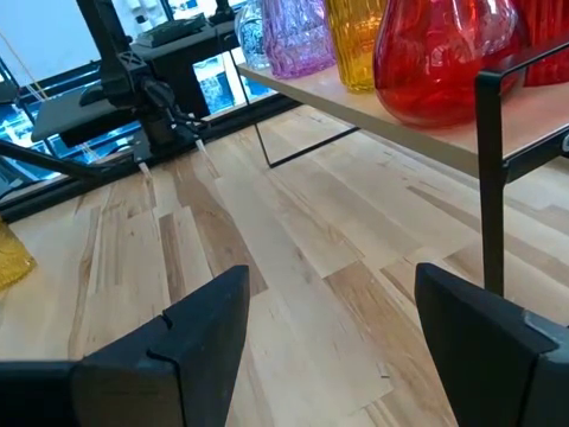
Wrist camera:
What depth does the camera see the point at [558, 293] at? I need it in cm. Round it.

25 cm.

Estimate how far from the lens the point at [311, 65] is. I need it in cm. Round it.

33 cm.

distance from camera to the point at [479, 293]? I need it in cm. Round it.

8 cm.

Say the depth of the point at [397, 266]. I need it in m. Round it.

0.32 m.

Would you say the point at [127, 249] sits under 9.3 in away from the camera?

Nope.

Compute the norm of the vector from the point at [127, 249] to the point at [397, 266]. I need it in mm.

328 mm.

